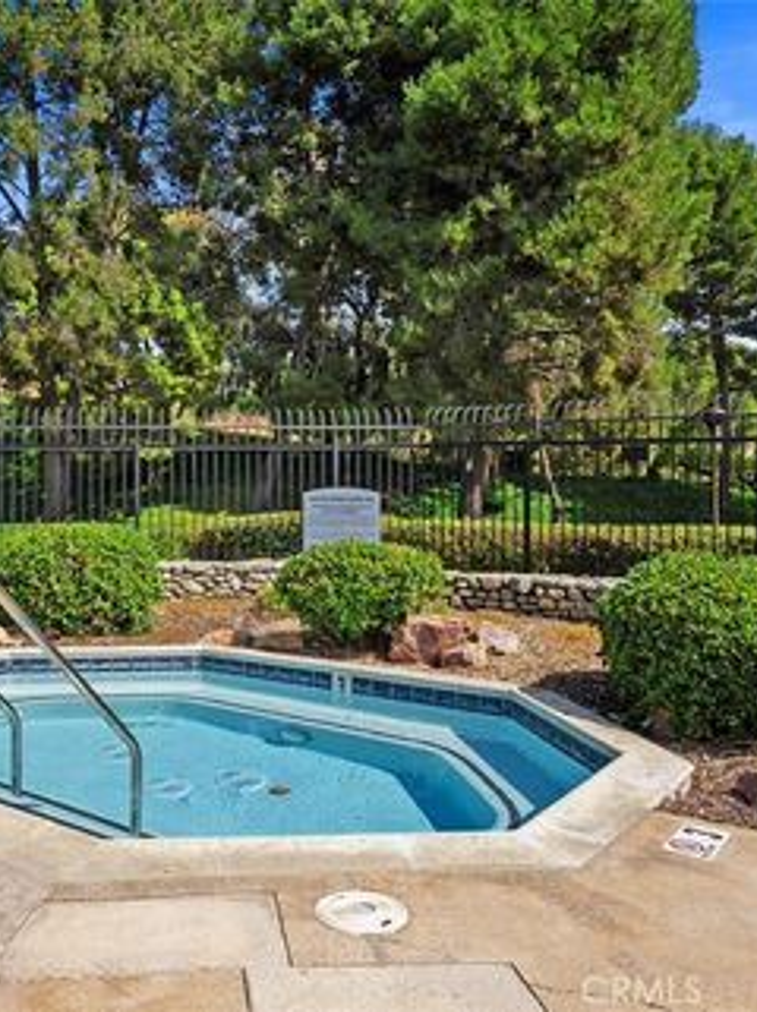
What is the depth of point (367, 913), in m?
3.504
